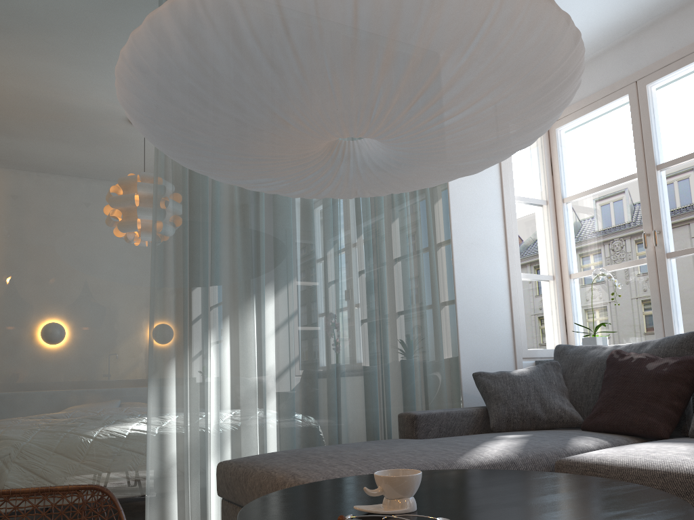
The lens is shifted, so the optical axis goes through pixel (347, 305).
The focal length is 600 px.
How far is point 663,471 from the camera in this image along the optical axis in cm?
188

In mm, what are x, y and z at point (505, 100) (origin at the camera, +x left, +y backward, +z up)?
(-447, -1687, 576)

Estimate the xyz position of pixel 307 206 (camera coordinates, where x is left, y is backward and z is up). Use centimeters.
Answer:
(21, -321, 53)

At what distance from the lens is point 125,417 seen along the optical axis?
262cm

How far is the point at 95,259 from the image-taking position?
2.64m

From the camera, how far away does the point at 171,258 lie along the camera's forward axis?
9.21ft

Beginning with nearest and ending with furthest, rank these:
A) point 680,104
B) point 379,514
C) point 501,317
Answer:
point 379,514 < point 501,317 < point 680,104

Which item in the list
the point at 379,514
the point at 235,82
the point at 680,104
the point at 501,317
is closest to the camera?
the point at 379,514

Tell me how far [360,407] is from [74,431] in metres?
1.40

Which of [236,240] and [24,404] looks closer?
[24,404]

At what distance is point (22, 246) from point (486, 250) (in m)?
2.60

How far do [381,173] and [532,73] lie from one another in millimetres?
671

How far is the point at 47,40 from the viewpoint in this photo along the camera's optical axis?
267cm

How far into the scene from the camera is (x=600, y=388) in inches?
118

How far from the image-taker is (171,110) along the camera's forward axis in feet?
5.61

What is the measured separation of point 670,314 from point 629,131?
28.4m

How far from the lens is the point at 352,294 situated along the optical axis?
3.27 metres

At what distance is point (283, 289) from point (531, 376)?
54.4 inches

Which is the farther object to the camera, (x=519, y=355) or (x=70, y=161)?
(x=519, y=355)

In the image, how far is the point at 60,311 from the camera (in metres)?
2.54

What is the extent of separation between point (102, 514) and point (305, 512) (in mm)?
1740

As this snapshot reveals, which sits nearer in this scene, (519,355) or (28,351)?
(28,351)

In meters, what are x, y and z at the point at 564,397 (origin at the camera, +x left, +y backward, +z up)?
(-1.12, -3.09, -0.48)
